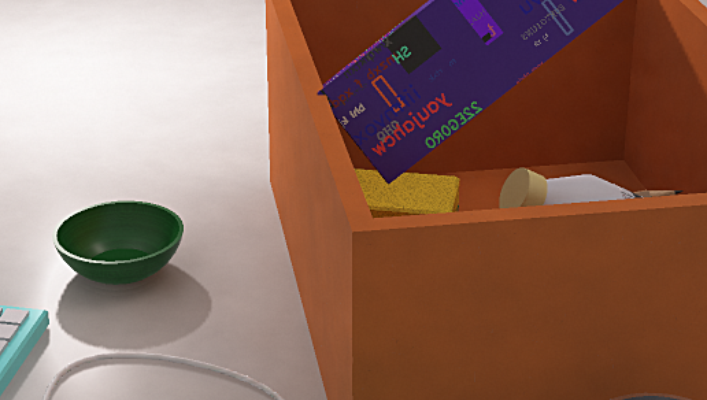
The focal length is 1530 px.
Along the camera's viewing axis, the bowl at pixel x=118, y=240 is 111.9 cm out.
By my estimate, pixel x=335, y=352 is 90.0 cm from the camera.
Measured from the camera, the closer of pixel x=491, y=145 and the box at pixel x=482, y=34 is the box at pixel x=482, y=34.
